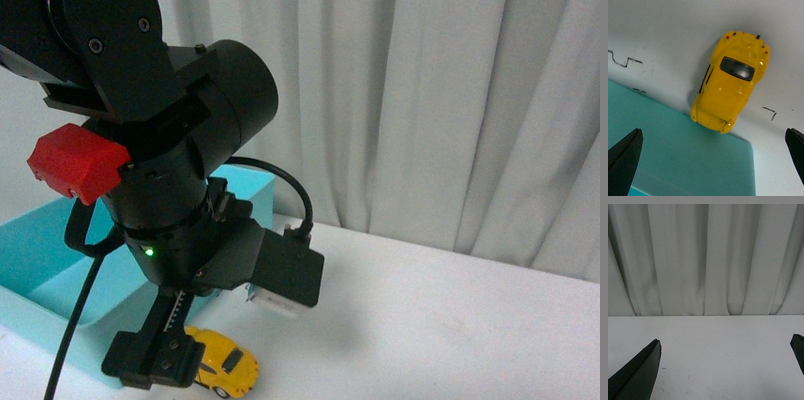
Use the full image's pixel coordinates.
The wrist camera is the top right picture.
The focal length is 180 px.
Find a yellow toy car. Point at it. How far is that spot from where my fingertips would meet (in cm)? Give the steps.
Where the fingertips would meet: pixel (711, 130), depth ≈ 10.2 cm
Yellow toy car: pixel (731, 83), depth ≈ 14.1 cm
Forward = object depth - fingertip depth = 14.1 - 10.2 = 3.9 cm
Right of the fingertips ≈ 1.9 cm
Down from the fingertips ≈ -2.8 cm
Straight-line distance = √(forward² + right² + down²) = √(3.9² + 1.9² + (-2.8)²) = 5.2 cm
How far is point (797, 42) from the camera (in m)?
0.143
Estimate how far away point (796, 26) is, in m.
0.138
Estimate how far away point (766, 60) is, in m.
0.137
